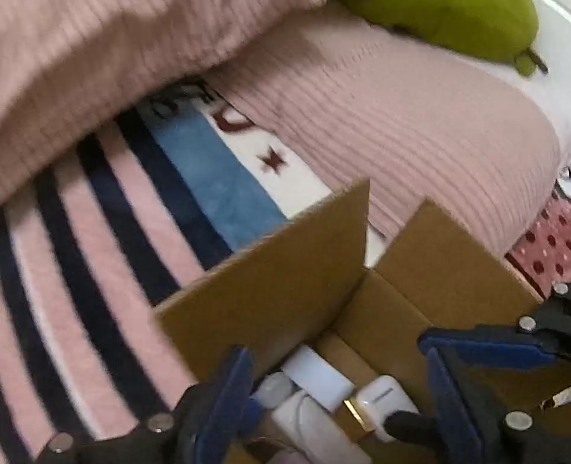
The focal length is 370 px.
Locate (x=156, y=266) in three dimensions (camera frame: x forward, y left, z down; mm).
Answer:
(325, 122, 31)

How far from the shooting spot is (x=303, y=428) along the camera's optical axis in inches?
9.54

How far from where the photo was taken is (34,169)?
0.31 meters

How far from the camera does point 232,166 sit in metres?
0.40

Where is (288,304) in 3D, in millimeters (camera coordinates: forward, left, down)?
(191, -1, 38)

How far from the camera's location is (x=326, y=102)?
387 millimetres

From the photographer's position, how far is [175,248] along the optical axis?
0.34 metres

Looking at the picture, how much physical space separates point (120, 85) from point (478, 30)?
0.46 metres

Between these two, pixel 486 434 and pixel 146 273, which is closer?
pixel 486 434

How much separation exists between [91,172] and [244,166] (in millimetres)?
181

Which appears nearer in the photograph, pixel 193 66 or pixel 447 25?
pixel 193 66

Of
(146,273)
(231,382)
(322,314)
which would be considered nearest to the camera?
(231,382)

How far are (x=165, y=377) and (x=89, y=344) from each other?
0.08 meters

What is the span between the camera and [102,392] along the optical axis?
25.5 cm

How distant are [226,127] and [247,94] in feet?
0.16

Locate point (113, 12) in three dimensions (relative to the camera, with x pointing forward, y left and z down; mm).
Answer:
(276, 173, -209)

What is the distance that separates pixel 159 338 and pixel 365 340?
0.17 meters

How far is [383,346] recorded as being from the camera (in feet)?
0.87

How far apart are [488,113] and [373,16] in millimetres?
242

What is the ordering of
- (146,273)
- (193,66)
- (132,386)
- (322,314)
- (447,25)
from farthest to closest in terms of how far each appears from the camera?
(447,25)
(193,66)
(146,273)
(132,386)
(322,314)

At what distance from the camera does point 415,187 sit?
33.4 centimetres

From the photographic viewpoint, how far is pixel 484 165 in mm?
330

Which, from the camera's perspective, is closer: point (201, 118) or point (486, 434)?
point (486, 434)
